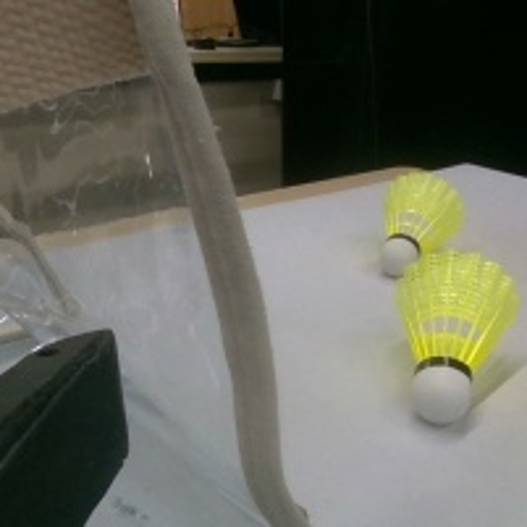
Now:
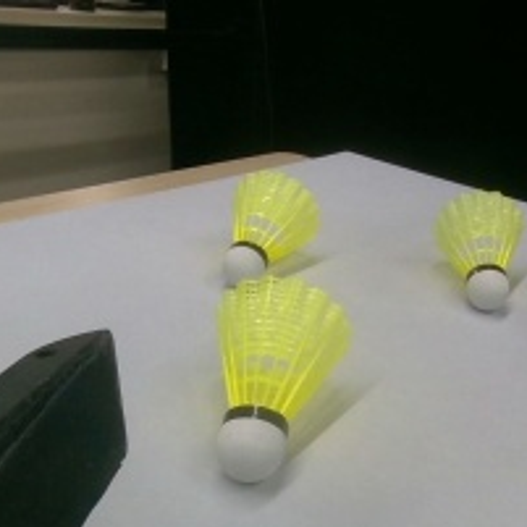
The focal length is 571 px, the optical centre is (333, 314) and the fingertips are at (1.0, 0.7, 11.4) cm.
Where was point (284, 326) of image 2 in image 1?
[466, 292]
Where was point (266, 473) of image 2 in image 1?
[456, 415]
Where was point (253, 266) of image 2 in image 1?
[408, 255]
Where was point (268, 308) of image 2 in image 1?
[451, 277]
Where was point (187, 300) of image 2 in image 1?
[351, 284]
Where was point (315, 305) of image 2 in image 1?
[491, 276]
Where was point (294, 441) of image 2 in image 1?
[471, 396]
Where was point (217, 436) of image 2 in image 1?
[412, 383]
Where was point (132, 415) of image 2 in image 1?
[326, 371]
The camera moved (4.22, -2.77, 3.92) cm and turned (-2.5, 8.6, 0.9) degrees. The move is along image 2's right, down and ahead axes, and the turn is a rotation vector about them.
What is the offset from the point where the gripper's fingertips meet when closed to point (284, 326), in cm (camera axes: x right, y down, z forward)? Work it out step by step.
Same point in image 1: (466, 292)
Lens distortion: small
Corrected for the turn = (466, 292) rotated by (2.5, -8.6, -0.9) degrees = (378, 266)
Parallax in x = 378 − 284 = 94 px
Pixels from centre = 378 − 333 = 45 px
Depth = (focal length × move right − pixels from centre × move ahead) / parallax = (571 × 4.22 − 45 × 3.92) / 94 = (2409.62 − 176.4) / 94 = 2233.22 / 94 = 23.8 cm
Right of the camera = (x − centre x) × depth / focal length = (284 − 333) × 23.8 / 571 = -2.0 cm
Down from the camera = (y − centre y) × depth / focal length = (326 − 314) × 23.8 / 571 = 0.5 cm
From the fingertips = (right, down, depth) − fingertips = (-2.0, 0.5, 23.8) − (1.0, 0.7, 11.4) = (-3.0, -0.2, 12.4) cm
If I closed now, would that point be between the fingertips? no
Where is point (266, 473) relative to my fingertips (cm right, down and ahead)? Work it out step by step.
Same point in image 1: (456, 415)
Lens distortion: small
Corrected for the turn = (456, 415) rotated by (2.5, -8.6, -0.9) degrees = (369, 386)
Parallax in x = 369 − 266 = 103 px
Pixels from centre = 369 − 333 = 36 px
Depth = (focal length × move right − pixels from centre × move ahead) / parallax = (571 × 4.22 − 36 × 3.92) / 103 = (2409.62 − 141.12) / 103 = 2268.5 / 103 = 22.0 cm
Right of the camera = (x − centre x) × depth / focal length = (266 − 333) × 22.0 / 571 = -2.6 cm
Down from the camera = (y − centre y) × depth / focal length = (473 − 314) × 22.0 / 571 = 6.1 cm
From the fingertips = (right, down, depth) − fingertips = (-2.6, 6.1, 22.0) − (1.0, 0.7, 11.4) = (-3.6, 5.4, 10.6) cm
If I closed now, would that point be between the fingertips? no
